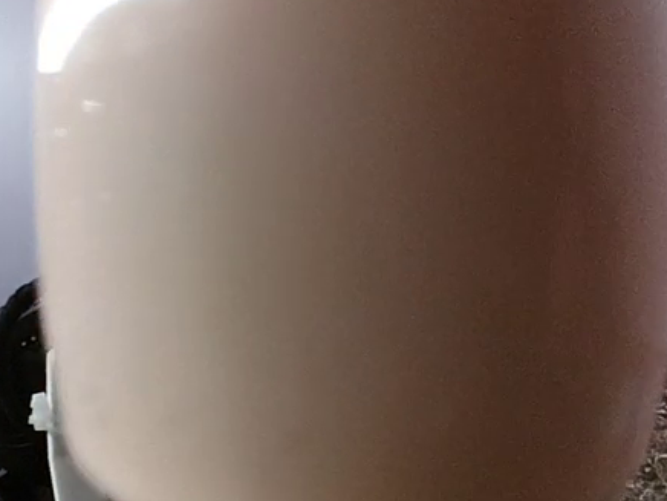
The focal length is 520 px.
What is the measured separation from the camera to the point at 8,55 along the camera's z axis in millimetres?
524

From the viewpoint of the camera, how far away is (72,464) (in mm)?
146

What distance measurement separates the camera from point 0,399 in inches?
7.06

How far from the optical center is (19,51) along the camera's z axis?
52.9 cm

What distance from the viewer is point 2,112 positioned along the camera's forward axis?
1.736 ft

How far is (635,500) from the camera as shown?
416 mm

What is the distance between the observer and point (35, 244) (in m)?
0.561
